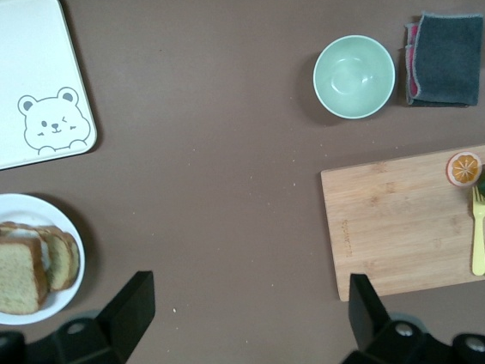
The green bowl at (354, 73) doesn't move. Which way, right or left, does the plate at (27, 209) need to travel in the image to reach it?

right

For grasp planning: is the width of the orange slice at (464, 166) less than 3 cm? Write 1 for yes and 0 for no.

0

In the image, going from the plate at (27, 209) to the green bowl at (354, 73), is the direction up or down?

up

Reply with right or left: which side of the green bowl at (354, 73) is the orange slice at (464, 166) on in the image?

right

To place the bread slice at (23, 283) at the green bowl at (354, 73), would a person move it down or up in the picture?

up

